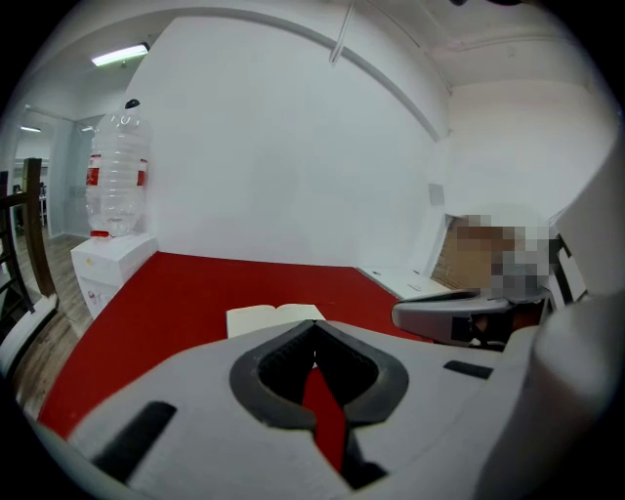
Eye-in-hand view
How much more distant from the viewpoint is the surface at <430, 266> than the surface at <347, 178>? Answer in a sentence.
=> How much farther the surface at <430, 266> is than the surface at <347, 178> from the camera: 0.559 meters.
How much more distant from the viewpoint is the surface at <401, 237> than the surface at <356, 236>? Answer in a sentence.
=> How much farther the surface at <401, 237> is than the surface at <356, 236> from the camera: 0.234 meters.
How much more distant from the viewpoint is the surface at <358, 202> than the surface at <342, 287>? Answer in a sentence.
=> How much farther the surface at <358, 202> is than the surface at <342, 287> from the camera: 0.185 meters.
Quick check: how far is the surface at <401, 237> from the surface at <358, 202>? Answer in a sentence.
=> The real-world distance between the surface at <401, 237> and the surface at <358, 202> is approximately 0.629 meters.
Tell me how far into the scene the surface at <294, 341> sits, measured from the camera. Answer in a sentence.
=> The depth of the surface at <294, 341> is 0.076 meters.
